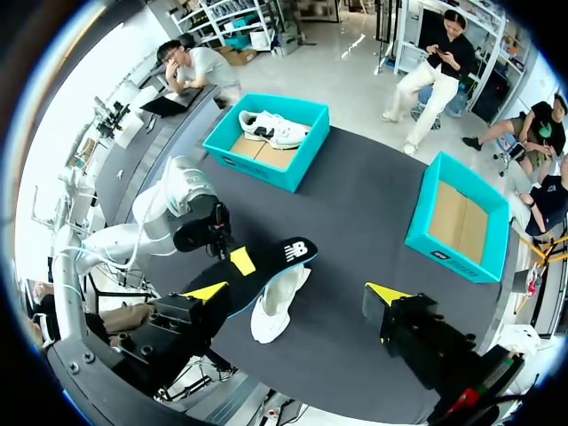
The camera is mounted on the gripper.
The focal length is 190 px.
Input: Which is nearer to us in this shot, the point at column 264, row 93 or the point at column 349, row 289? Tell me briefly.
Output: The point at column 349, row 289, it seems.
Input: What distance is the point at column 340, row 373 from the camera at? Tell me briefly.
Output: Its depth is about 17.0 inches.
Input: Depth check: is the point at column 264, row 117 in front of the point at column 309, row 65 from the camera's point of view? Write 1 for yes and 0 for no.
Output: 1
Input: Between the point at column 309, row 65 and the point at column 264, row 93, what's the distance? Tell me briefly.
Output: approx 34.2 inches
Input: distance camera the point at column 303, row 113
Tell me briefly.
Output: I'd say 24.4 inches.
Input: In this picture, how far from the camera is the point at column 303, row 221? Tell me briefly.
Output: 23.3 inches or so.
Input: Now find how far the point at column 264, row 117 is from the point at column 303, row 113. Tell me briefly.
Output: The distance is about 5.9 inches.
